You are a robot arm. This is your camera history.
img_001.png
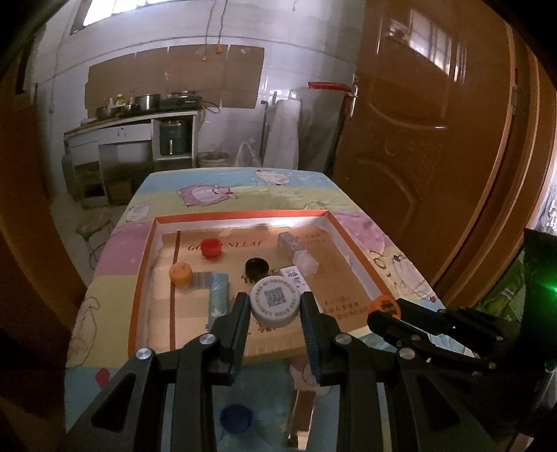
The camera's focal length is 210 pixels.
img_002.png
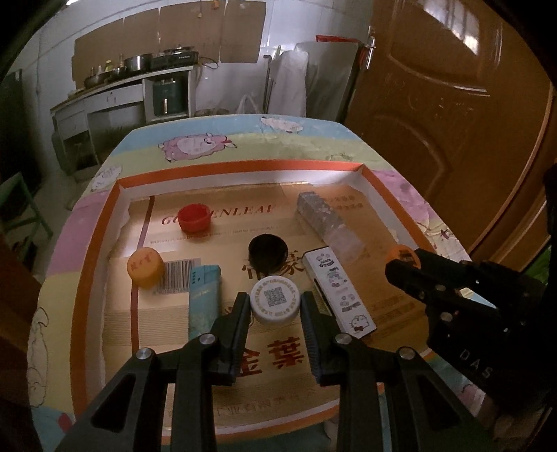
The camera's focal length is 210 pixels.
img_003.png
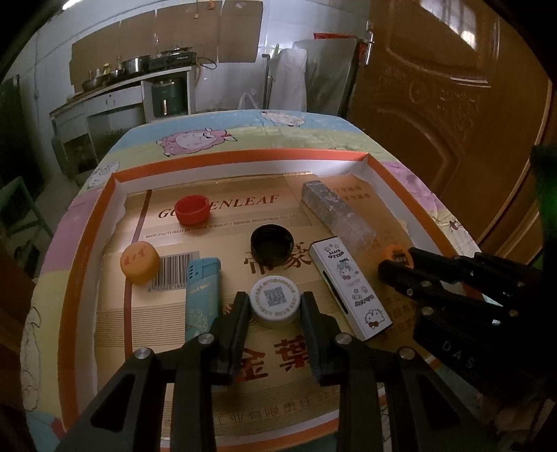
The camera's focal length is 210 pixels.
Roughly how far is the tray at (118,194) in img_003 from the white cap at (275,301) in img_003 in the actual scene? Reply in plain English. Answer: Somewhere around 189mm.
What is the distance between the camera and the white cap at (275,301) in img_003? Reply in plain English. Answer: 116mm from the camera.
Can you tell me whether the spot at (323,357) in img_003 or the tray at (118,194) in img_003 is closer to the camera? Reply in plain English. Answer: The spot at (323,357) in img_003 is closer.
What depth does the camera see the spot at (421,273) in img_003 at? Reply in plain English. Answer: That's 115mm.
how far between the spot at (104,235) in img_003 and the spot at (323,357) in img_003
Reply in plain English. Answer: They're about 187mm apart.
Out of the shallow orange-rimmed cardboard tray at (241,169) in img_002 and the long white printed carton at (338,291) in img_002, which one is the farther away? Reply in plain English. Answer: My answer is the shallow orange-rimmed cardboard tray.
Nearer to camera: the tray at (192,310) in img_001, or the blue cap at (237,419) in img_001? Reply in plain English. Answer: The blue cap, I think.
